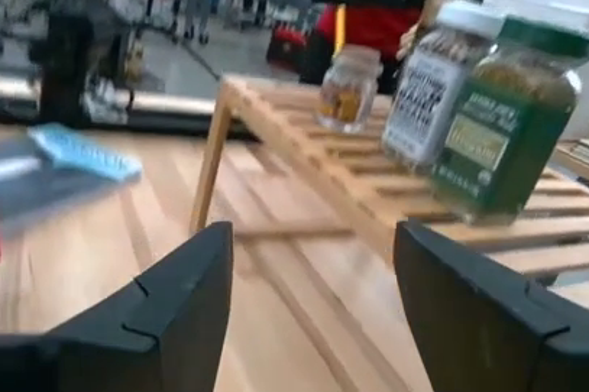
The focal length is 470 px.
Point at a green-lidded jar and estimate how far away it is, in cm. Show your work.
Location: (518, 97)
Edge pixels: (458, 216), (555, 26)
Size in pixels = √((555 − 458)² + (216 − 26)²) = 213 px
Real size ≈ 10.6 cm
Distance = focal length × real size ÷ size in pixels = 470 × 10.6 ÷ 213 = 23.4 cm
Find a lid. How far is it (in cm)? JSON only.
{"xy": [550, 39], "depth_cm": 21.9}
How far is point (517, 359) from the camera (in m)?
0.060
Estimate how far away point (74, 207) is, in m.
0.473
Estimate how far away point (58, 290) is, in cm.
36.7
